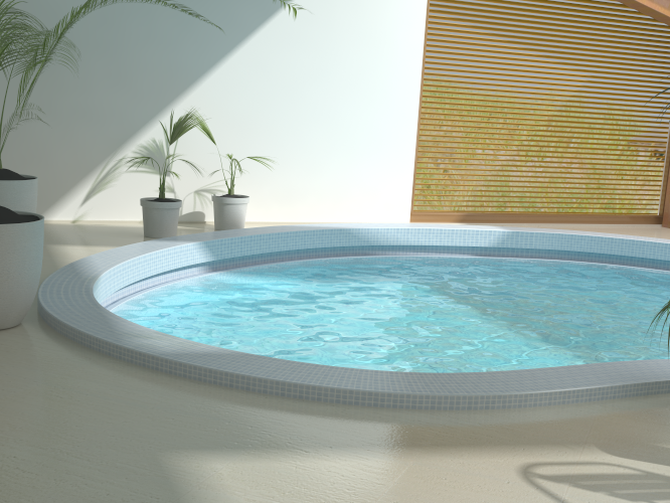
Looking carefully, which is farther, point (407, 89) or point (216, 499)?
point (407, 89)

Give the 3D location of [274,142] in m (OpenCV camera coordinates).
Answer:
(-0.70, -1.25, 10.24)

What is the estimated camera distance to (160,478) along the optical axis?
131 inches

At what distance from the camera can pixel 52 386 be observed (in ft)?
14.0

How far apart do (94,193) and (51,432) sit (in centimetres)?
617

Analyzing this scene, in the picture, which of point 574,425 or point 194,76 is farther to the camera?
point 194,76

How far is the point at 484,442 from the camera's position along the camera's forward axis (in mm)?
3908

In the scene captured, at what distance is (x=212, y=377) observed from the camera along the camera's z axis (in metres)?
4.46

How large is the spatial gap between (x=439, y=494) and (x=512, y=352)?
3192mm

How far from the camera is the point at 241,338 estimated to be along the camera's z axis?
6.32 m

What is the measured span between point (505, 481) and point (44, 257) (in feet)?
16.9

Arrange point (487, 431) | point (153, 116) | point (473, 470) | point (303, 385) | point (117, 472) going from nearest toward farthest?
point (117, 472)
point (473, 470)
point (487, 431)
point (303, 385)
point (153, 116)

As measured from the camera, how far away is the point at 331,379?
173 inches

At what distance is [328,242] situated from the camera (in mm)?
9749

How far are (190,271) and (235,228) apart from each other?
1306 millimetres

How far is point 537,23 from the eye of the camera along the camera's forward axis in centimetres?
1187

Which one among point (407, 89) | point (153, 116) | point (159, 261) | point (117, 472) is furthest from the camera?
point (407, 89)

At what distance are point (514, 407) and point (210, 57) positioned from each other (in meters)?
6.53

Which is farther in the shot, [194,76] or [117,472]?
[194,76]

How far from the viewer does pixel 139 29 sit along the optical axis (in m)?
9.45

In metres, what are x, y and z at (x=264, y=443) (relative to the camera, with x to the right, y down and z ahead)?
(-0.30, 0.81, 3.74)

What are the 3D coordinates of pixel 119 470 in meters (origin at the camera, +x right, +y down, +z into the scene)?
(-0.82, 0.83, 3.38)

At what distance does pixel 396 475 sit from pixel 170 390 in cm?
135
